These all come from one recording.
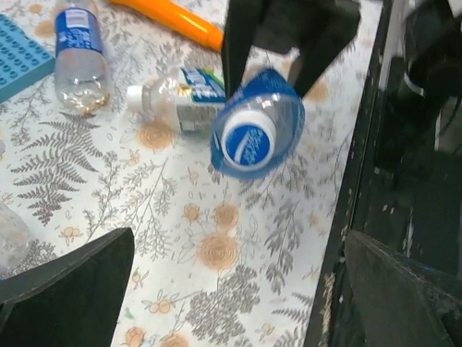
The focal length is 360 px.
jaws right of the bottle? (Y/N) Y.
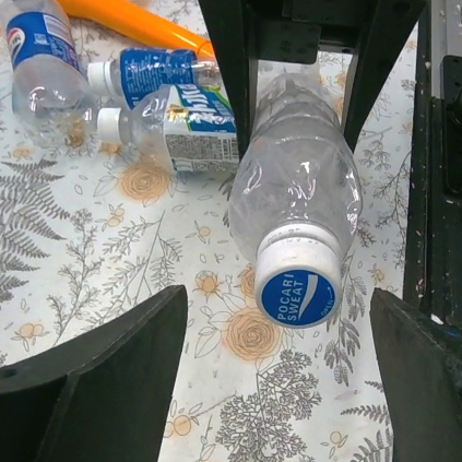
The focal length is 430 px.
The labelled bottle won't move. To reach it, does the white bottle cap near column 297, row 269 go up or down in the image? Up.
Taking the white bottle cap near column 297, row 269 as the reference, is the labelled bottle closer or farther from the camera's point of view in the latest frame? Farther.
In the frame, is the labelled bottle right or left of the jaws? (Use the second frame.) Left.
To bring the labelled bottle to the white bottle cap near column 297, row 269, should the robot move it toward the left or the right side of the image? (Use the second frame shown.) Right.
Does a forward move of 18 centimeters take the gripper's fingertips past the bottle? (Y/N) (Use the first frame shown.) N.
